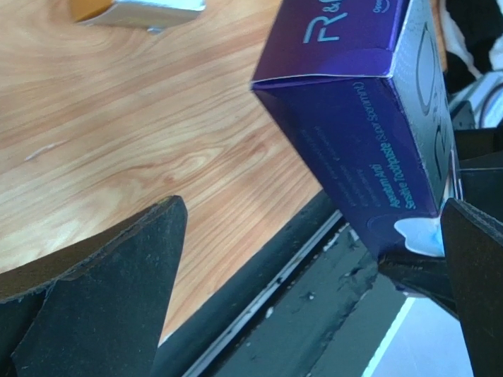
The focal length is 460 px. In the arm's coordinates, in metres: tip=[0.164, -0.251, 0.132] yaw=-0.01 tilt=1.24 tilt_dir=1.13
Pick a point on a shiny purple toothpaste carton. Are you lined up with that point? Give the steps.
Shiny purple toothpaste carton: pixel (347, 80)
Going straight down, the gripper lands at: (120, 214)
Gap right in the picture ≈ -0.028 m (measured parallel to the ground, though from here the point appears right of the landing spot)
Gap up in the picture ≈ 0.031 m
Picture right, in the arm's axes = (cos(yaw), sin(yaw)) = (cos(-0.01), sin(-0.01)) = (1.000, -0.010)
Picture up, in the arm's axes = (-sin(yaw), cos(yaw)) = (0.010, 1.000)
Move = gap right × picture right + gap up × picture up = -0.028 × (1.000, -0.010) + 0.031 × (0.010, 1.000) = (-0.028, 0.031) m
Target = tip + move = (0.164, -0.251) + (-0.028, 0.031) = (0.136, -0.220) m
Length of the move = √((-0.028)² + 0.031²) = 0.042 m
Lined up (within 0.02 m)? 0.042 ≥ 0.02, so no
